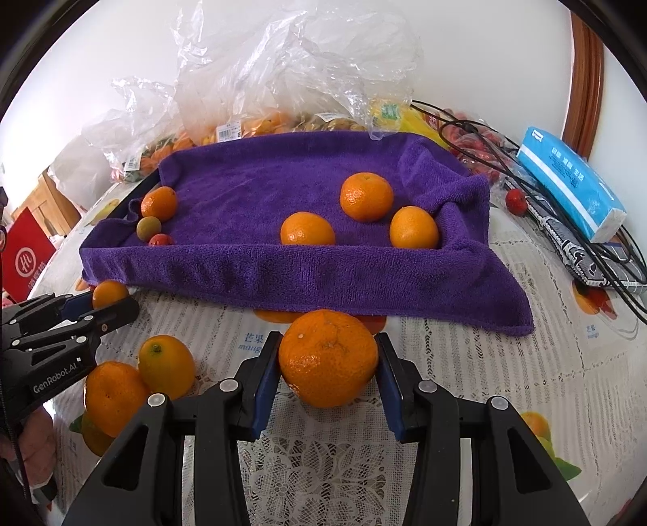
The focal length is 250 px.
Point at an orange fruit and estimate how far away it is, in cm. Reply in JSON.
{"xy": [326, 351], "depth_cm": 8.8}
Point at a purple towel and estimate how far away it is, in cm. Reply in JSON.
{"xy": [237, 190], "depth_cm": 23.4}
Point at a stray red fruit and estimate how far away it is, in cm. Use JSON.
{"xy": [515, 198], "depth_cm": 19.4}
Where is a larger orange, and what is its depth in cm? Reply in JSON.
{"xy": [126, 388], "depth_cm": 8.2}
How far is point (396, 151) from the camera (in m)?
0.245
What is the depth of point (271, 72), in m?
0.233
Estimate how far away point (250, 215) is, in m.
0.205
